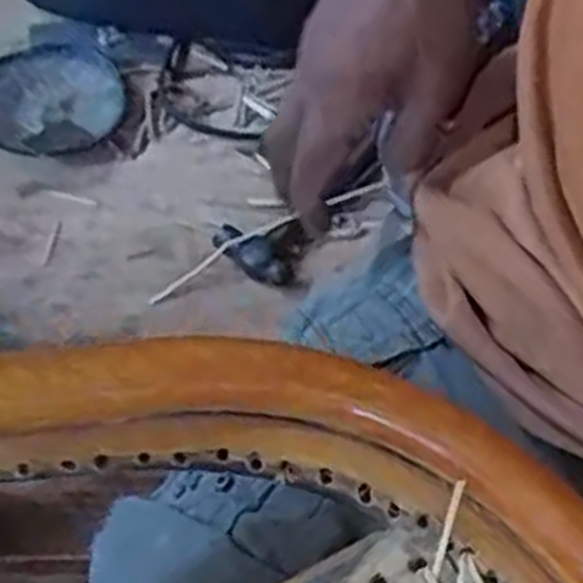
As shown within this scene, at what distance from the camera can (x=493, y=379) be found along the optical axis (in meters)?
0.373

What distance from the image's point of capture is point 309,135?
397 millimetres

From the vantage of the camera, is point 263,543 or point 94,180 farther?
point 94,180

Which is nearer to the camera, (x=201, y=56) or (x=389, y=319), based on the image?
(x=389, y=319)

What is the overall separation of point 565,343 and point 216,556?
16.4cm

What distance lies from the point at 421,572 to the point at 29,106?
45.5 cm

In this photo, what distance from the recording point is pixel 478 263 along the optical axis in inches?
14.77

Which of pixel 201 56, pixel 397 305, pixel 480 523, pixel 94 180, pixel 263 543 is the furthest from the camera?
pixel 201 56

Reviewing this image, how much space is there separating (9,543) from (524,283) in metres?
0.348

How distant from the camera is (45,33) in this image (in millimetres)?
709

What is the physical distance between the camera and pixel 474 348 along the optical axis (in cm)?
37.1

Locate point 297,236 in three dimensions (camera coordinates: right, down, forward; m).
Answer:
(0.005, -0.032, 0.564)

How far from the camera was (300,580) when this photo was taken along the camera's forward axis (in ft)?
1.045

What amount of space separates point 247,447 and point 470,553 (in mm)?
86

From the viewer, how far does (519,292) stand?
0.365 m

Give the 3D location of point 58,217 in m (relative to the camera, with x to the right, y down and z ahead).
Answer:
(-0.141, -0.043, 0.598)

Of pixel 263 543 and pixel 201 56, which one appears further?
pixel 201 56

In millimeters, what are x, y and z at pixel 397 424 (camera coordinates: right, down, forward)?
(36, 45, 309)

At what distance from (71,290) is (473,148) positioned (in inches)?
10.68

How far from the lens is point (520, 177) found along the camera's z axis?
1.251ft

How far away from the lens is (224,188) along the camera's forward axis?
60.3 centimetres

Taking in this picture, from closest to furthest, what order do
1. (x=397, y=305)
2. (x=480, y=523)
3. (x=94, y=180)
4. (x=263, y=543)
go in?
(x=480, y=523)
(x=263, y=543)
(x=397, y=305)
(x=94, y=180)

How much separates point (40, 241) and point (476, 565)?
38.6cm
